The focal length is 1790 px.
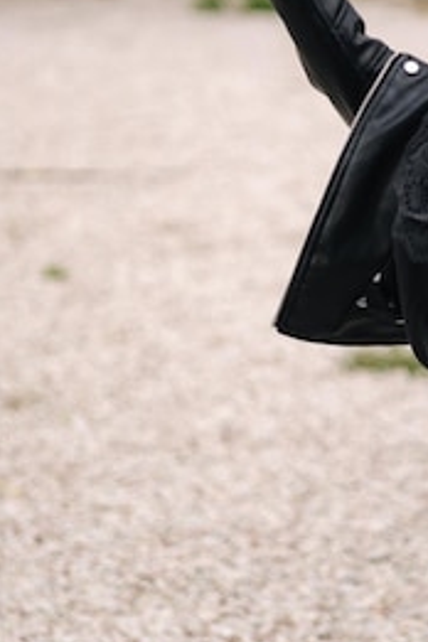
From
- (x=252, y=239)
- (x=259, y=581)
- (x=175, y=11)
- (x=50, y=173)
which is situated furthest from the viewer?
(x=175, y=11)

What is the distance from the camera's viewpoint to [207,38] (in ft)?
39.2

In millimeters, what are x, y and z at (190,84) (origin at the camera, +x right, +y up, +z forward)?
(-131, 1334, 10112)

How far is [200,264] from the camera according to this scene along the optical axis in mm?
6351

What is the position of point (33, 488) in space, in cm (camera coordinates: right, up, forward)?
(-43, -40, 431)

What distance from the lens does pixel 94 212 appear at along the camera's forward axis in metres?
7.18

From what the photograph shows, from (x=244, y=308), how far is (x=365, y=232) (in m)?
3.61

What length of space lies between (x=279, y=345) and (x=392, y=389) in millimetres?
544

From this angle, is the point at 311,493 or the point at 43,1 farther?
the point at 43,1

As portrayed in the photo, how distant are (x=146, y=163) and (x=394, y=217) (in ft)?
19.5

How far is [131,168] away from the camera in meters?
7.97

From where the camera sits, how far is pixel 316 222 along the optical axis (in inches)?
87.3

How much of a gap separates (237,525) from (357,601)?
0.51 meters

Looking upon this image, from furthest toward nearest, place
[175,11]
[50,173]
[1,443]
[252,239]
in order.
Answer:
[175,11] → [50,173] → [252,239] → [1,443]

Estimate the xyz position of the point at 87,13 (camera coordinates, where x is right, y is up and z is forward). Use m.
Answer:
(-0.94, 2.30, 13.44)

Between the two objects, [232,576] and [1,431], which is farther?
[1,431]

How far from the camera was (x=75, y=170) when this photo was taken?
313 inches

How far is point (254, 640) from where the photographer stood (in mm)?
3445

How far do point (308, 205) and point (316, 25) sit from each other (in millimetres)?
4950

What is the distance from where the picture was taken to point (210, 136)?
8.61 meters

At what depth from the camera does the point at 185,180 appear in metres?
7.70

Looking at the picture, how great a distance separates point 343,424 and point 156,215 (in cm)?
255

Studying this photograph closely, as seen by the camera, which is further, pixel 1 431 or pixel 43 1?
pixel 43 1
